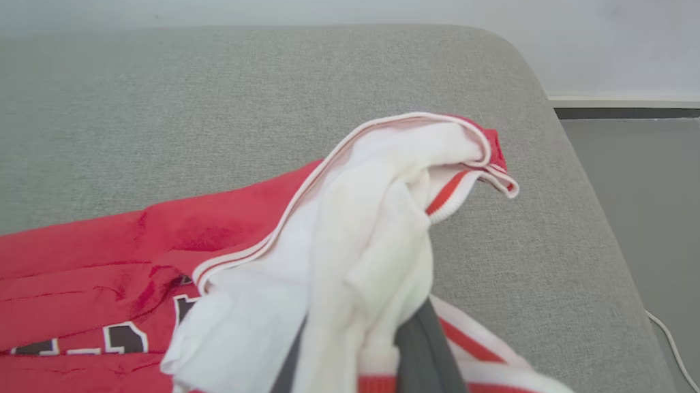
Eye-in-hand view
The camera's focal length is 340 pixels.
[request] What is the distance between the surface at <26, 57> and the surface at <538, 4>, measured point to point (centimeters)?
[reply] 68.0 centimeters.
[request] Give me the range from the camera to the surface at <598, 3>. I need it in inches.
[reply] 20.0 inches.
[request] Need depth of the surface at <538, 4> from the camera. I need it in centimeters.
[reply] 51.8 centimeters.
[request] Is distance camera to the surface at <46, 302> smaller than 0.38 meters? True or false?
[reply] True.
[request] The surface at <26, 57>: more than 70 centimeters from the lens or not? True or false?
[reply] False.
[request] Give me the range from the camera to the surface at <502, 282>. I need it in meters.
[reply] 0.227 meters.
